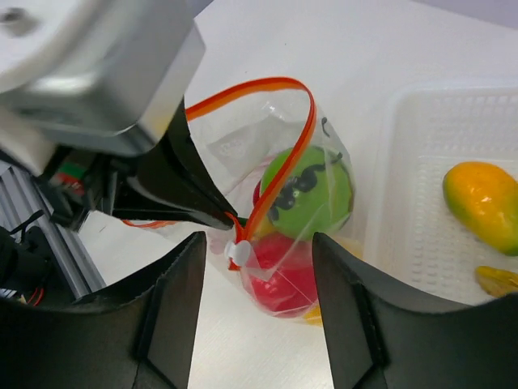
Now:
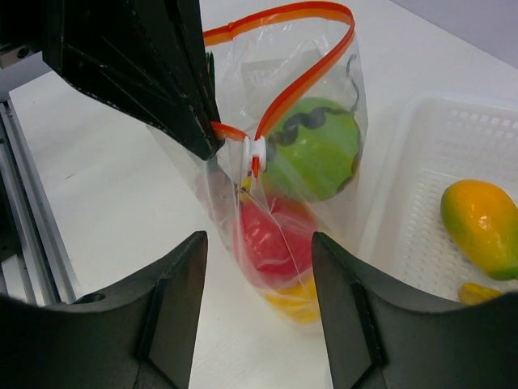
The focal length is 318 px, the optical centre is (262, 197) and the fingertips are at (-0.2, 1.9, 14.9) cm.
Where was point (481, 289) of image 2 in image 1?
[493, 272]
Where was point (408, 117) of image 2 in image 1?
[391, 117]
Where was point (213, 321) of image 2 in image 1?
[251, 339]
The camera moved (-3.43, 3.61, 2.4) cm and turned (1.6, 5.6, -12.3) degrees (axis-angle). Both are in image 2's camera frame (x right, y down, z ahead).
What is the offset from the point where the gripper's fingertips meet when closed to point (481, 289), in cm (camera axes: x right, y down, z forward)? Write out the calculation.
Match in image 1: (493, 272)
Lens distortion: small
Corrected for the turn = (493, 272) rotated by (-1.6, -5.6, 12.3) degrees = (430, 319)
Disparity in x = 430 - 481 = -51 px
Pixels from centre = 430 - 262 = 168 px
Depth = (focal length * move right - pixels from centre * move ahead) / disparity = (318 * (-3.43) - 168 * 2.4) / (-51) = (-1090.74 - 403.2) / (-51) = -1493.94 / (-51) = 29.3 cm
Right of the camera: about 20.5 cm
Down from the camera: about 8.5 cm
From the fingertips = (right, down, depth) - fingertips = (20.5, 8.5, 29.3) - (-0.2, 1.9, 14.9) = (20.7, 6.6, 14.4) cm
If I closed now, would that point be between the fingertips? no
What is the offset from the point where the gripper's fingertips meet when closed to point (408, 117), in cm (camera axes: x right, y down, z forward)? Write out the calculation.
Match in image 1: (391, 117)
Lens distortion: small
Corrected for the turn = (391, 117) rotated by (-1.6, -5.6, 12.3) degrees = (368, 154)
Disparity in x = 368 - 408 = -40 px
Pixels from centre = 368 - 262 = 106 px
Depth = (focal length * move right - pixels from centre * move ahead) / disparity = (318 * (-3.43) - 106 * 2.4) / (-40) = (-1090.74 - 254.4) / (-40) = -1345.14 / (-40) = 33.6 cm
Right of the camera = (x - centre x) * depth / focal length = (408 - 262) * 33.6 / 318 = 15.4 cm
Down from the camera = (y - centre y) * depth / focal length = (117 - 197) * 33.6 / 318 = -8.5 cm
From the fingertips = (right, down, depth) - fingertips = (15.4, -8.5, 33.6) - (-0.2, 1.9, 14.9) = (15.6, -10.4, 18.7) cm
If I closed now, would that point be between the fingertips? no
